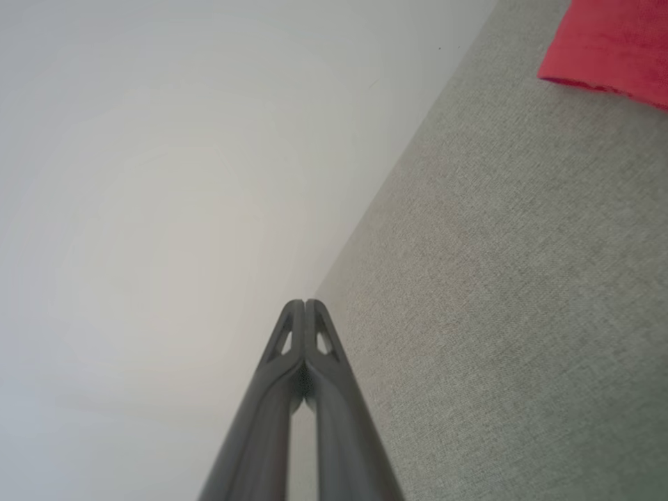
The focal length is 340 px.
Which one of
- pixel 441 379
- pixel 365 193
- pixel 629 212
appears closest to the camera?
pixel 629 212

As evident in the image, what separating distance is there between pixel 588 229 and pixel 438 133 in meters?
0.17

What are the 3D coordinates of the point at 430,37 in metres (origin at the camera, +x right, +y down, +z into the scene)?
(0.132, -0.292, 0.473)

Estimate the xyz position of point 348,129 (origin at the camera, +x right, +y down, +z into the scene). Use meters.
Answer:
(0.023, -0.189, 0.532)

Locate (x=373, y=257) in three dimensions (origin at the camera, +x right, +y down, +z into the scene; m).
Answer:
(0.037, 0.006, 0.325)

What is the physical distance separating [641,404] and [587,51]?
14.3 centimetres

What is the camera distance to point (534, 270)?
16.8 cm

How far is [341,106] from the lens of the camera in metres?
0.51

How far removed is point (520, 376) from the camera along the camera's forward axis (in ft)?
0.52

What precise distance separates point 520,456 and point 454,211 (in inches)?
5.61

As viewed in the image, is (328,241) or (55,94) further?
(328,241)

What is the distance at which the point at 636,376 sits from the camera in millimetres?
121

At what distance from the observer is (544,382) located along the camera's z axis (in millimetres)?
149

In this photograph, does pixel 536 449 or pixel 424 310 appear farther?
pixel 424 310

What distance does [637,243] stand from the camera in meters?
0.13

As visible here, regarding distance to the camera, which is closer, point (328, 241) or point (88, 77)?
point (88, 77)

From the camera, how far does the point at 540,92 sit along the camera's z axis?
0.20 metres

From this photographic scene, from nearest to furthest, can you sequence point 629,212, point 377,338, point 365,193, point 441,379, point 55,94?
point 629,212 → point 441,379 → point 377,338 → point 55,94 → point 365,193

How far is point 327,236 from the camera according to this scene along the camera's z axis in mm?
639

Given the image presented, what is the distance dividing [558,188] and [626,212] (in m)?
0.04

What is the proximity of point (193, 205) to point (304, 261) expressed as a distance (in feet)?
0.74

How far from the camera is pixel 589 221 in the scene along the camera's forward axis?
152 mm

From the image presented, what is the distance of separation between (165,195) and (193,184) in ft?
0.15
